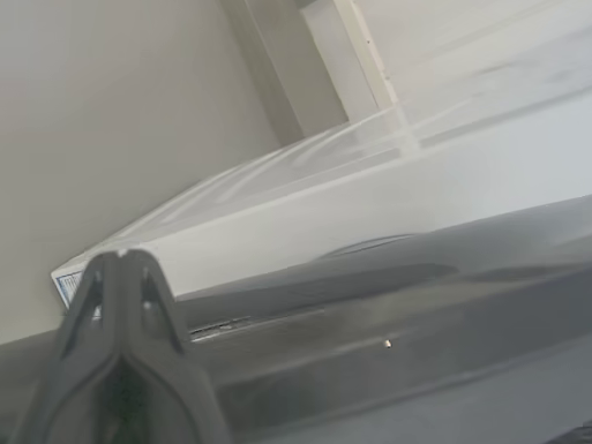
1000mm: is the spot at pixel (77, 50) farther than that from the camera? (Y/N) N
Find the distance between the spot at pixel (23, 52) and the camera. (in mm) 736mm
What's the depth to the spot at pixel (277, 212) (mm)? 531mm
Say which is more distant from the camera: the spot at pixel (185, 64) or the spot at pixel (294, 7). The spot at pixel (294, 7)
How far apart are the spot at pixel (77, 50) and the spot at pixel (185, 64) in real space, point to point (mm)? 233mm
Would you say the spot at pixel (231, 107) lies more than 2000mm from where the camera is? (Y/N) N
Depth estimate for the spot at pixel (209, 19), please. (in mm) 1107mm
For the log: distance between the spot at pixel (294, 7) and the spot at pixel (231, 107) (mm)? 274mm
